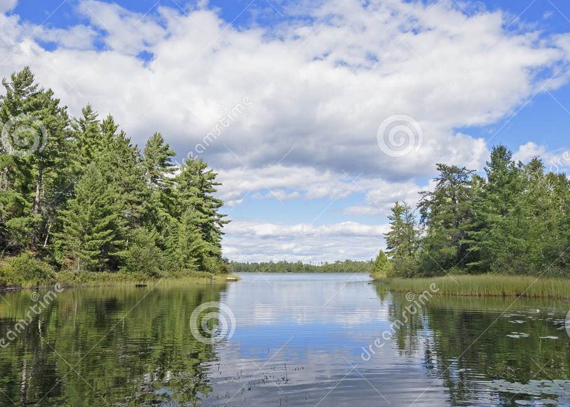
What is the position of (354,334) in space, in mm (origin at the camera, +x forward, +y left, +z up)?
(20385, -3084, -5813)

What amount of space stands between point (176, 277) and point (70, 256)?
50.3 ft

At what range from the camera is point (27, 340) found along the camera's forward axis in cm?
1749

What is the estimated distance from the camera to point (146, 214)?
75.9m

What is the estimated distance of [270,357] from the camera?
50.2ft

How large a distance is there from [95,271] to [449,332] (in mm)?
52798

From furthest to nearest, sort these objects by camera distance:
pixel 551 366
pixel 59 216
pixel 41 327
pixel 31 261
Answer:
pixel 59 216 → pixel 31 261 → pixel 41 327 → pixel 551 366

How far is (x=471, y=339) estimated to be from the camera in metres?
18.0

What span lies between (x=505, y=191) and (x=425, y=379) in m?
54.5

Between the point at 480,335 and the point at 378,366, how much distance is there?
729 cm

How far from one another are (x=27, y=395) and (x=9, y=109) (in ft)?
187

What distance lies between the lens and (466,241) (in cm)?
6228

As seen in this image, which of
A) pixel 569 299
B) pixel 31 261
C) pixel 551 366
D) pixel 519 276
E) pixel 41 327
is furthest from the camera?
pixel 31 261

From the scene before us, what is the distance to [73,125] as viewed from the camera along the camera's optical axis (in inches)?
3206

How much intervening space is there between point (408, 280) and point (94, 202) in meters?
40.9

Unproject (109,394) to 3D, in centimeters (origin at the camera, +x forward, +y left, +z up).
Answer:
(1050, 391, -431)

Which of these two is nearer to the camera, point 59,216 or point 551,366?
point 551,366

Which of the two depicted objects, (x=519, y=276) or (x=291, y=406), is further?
(x=519, y=276)

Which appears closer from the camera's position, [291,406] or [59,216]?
[291,406]

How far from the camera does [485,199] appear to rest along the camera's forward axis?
62.3m

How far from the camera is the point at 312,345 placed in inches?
698

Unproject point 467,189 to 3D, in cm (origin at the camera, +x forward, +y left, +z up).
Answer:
(6907, -2686, 200)

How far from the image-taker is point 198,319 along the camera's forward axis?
85.5 feet
